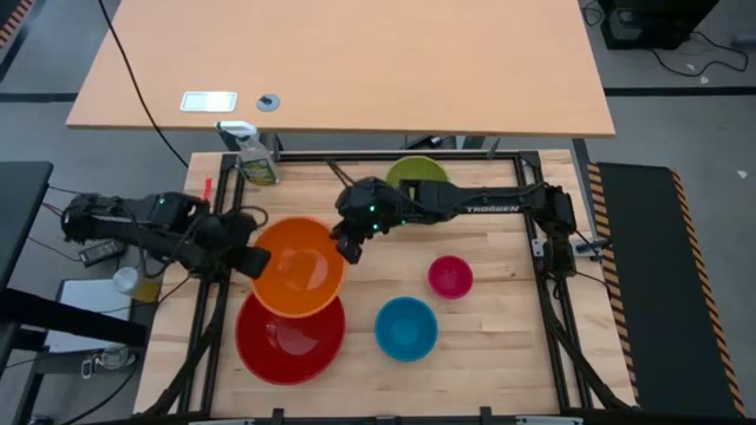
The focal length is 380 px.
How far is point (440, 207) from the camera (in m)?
0.658
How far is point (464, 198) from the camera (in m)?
0.669
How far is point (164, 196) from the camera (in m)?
0.646
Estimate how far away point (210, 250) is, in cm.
72.2
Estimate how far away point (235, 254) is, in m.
0.758
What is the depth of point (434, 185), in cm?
67.6
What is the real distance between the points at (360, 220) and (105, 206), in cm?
45.9
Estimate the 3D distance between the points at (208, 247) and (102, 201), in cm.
20.0
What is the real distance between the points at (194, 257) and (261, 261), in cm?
25.5
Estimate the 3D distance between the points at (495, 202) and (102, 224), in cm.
77.8
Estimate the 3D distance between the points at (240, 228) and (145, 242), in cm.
30.6
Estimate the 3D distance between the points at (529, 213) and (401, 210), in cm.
22.5
